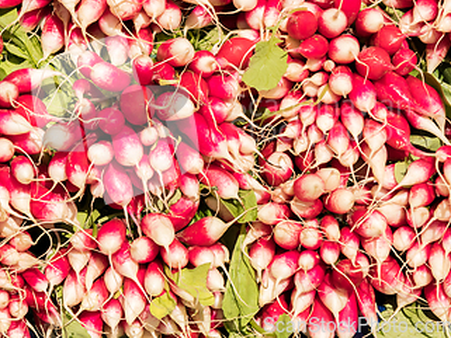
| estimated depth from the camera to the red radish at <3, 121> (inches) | 16.7 |
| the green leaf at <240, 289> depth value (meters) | 0.477 |
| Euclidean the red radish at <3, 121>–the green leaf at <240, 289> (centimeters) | 23.1 |
